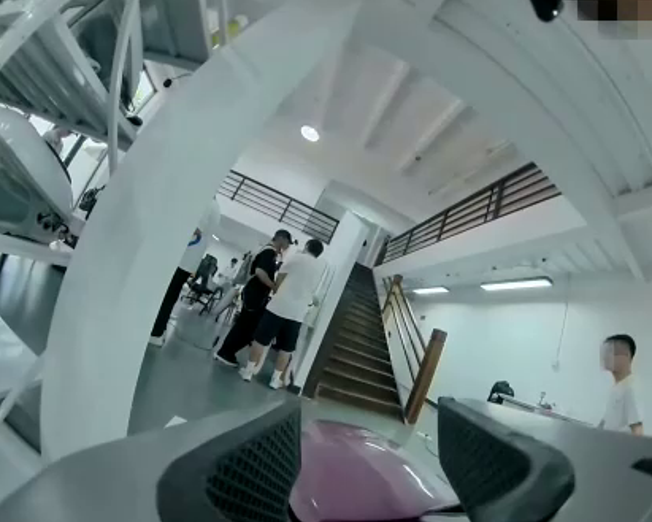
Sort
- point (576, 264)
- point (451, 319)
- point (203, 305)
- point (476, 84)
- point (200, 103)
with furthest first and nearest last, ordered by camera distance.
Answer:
point (203, 305) > point (451, 319) > point (576, 264) > point (476, 84) > point (200, 103)

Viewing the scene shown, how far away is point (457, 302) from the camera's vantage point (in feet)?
14.59

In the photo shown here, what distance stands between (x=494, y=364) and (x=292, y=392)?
2999 mm

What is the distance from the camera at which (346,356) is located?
3284mm

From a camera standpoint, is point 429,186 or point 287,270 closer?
point 287,270

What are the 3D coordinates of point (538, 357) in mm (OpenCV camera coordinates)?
(2778, 1255, 2222)

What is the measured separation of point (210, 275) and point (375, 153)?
19.751 ft

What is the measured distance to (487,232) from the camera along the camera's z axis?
2665 mm

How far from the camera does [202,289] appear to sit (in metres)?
4.92

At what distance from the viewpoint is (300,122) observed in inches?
285.88

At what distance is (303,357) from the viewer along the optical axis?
2497 mm

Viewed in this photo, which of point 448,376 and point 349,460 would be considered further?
point 448,376

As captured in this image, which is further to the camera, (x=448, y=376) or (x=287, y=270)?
(x=448, y=376)

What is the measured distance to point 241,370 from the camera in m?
2.35

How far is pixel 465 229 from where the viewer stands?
11.102 feet

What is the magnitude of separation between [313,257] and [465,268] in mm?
2589

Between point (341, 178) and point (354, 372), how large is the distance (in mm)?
5999

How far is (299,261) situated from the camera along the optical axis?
265.0 cm

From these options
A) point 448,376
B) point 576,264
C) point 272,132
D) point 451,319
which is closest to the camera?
point 576,264

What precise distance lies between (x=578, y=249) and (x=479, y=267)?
1.53 m

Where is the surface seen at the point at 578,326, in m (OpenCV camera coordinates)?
(3.059, 0.742, 1.865)

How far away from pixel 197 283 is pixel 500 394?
6.05 meters

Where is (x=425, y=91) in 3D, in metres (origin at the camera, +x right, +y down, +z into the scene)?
(2.109, -3.984, 4.620)
